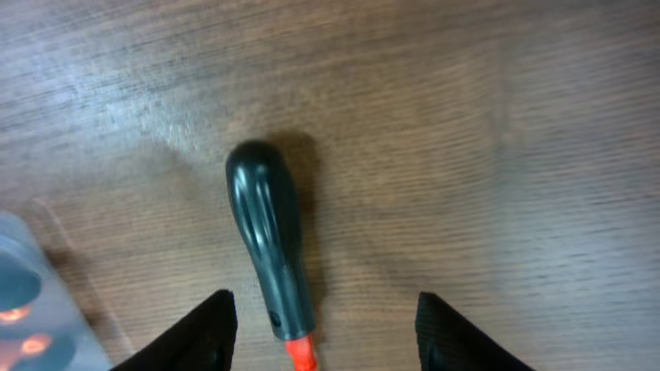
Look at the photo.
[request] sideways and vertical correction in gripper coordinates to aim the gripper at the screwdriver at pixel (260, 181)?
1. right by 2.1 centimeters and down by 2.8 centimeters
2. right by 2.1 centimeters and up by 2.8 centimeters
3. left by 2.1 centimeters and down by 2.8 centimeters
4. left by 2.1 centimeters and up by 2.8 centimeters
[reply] 4
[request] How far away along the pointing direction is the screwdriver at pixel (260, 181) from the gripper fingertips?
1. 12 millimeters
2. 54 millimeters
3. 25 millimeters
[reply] 3
